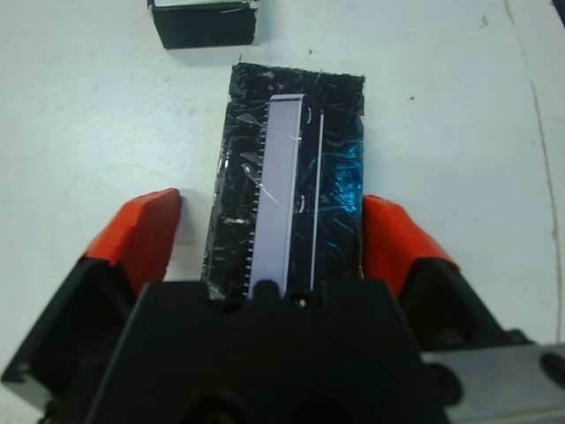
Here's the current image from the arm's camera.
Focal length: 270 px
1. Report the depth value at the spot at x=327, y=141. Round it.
Maybe 0.11 m.
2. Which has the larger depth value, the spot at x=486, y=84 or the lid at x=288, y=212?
The more distant is the spot at x=486, y=84.
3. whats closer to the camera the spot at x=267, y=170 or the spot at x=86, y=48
The spot at x=267, y=170.
